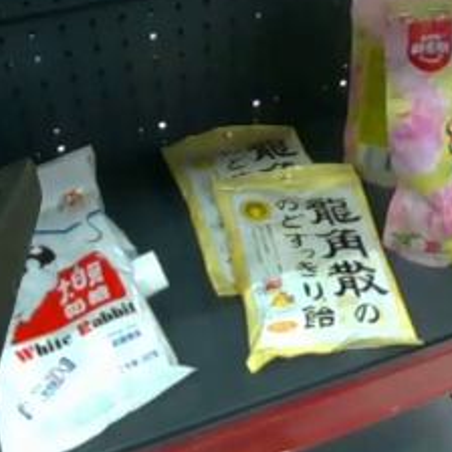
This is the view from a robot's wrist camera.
the yellow bag seen at (x=315, y=275) width, estimated: 0.122 m.
depth reading for the yellow bag seen at (x=315, y=275): 0.520 m.
